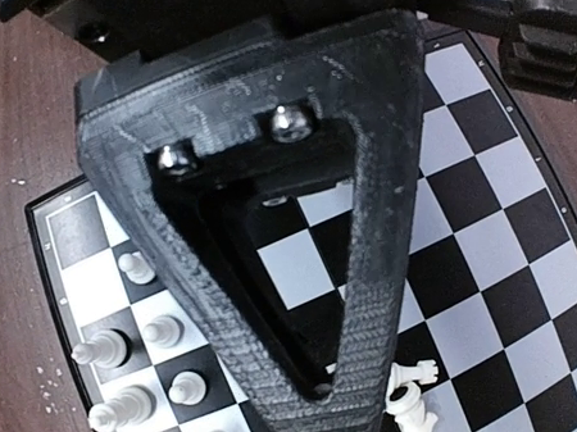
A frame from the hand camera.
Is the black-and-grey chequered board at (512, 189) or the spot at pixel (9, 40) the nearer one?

Should be the black-and-grey chequered board at (512, 189).

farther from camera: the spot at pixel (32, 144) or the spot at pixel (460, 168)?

The spot at pixel (32, 144) is the farther one.

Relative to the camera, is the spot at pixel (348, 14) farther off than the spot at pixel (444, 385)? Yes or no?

no

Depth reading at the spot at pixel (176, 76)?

The depth is 7.0 centimeters.

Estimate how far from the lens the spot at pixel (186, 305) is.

It's roughly 7.7 centimeters from the lens.

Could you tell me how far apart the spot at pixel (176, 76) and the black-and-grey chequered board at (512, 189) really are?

Straight line: 19.4 centimeters.

